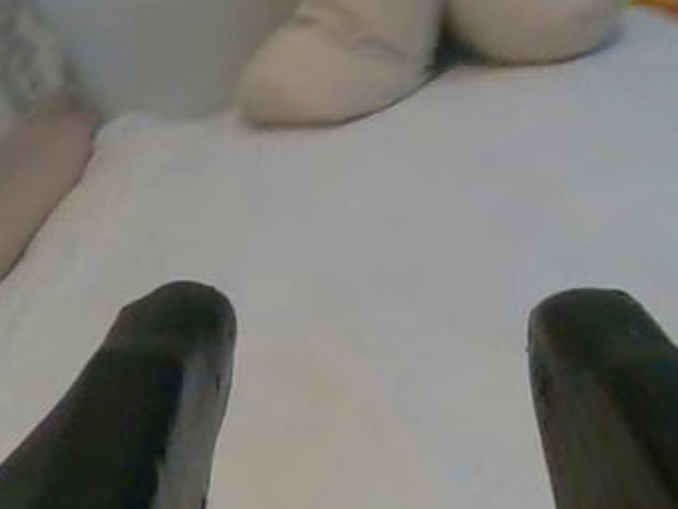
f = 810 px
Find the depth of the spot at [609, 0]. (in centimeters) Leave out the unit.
96.6

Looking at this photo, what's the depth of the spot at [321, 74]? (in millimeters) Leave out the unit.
962

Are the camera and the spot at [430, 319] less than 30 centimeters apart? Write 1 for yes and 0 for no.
0

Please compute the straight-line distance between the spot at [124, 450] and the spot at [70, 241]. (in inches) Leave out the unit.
32.0

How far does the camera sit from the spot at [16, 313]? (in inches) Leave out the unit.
28.2

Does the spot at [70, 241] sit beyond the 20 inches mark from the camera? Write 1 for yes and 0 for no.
1

